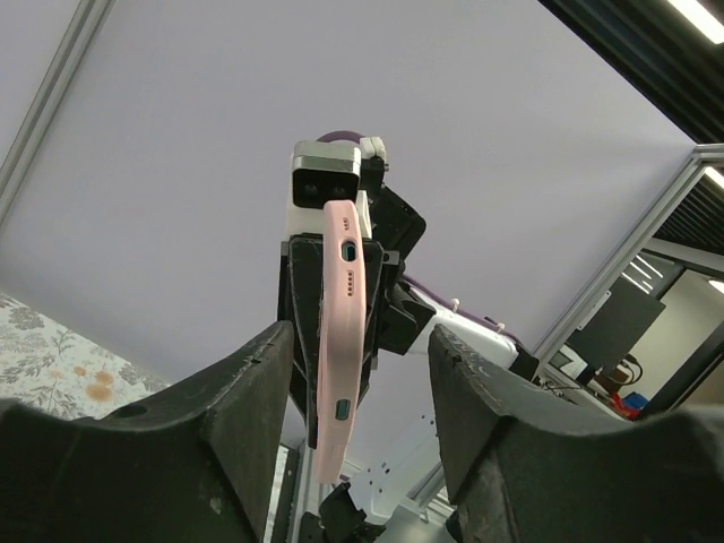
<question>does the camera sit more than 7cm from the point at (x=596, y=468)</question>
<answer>no</answer>
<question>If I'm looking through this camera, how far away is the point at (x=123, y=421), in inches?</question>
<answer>2.5in, roughly.</answer>
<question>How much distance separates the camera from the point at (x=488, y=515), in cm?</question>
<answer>Roughly 7.9cm from the viewpoint.</answer>
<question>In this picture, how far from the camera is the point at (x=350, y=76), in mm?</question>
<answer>I'd say 771mm.</answer>
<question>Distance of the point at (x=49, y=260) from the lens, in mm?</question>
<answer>The depth is 836mm.</answer>
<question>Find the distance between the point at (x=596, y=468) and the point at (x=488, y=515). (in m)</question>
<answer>Roughly 0.039m.</answer>
